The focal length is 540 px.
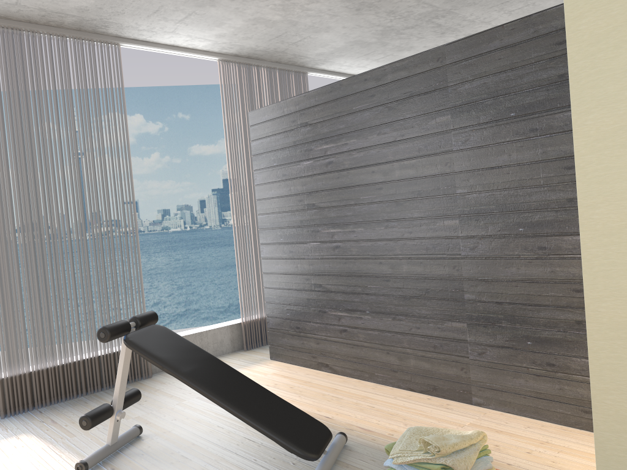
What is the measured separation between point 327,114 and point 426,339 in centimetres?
173

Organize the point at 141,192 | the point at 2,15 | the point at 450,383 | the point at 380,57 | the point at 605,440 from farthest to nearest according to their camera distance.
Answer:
1. the point at 141,192
2. the point at 380,57
3. the point at 2,15
4. the point at 450,383
5. the point at 605,440

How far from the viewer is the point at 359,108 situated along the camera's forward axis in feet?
12.2

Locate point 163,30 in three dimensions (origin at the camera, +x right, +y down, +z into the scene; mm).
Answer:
(-1180, -1610, 4280)

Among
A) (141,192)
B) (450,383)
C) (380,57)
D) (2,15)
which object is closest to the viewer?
(450,383)

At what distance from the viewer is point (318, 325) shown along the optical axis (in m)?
4.21

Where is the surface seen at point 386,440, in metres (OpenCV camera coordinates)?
(0.38, 1.08, 2.85)

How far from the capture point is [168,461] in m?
2.83

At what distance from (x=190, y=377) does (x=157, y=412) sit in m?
1.16

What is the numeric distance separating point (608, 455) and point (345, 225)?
92.5 inches

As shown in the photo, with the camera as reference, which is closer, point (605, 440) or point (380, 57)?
point (605, 440)

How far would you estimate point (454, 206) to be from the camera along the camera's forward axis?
3217mm

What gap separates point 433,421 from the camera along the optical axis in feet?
9.99

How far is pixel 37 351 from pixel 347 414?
7.50ft

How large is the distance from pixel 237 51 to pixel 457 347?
10.8 feet

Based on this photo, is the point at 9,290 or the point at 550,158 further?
the point at 9,290

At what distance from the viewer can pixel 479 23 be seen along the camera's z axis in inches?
187

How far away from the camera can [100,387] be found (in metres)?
4.18

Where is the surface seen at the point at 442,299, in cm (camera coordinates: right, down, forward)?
(79, 40, 335)

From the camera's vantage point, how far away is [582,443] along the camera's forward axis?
263cm

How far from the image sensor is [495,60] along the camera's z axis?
2.95 m

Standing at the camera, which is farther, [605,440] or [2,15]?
[2,15]

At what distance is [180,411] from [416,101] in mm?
2510
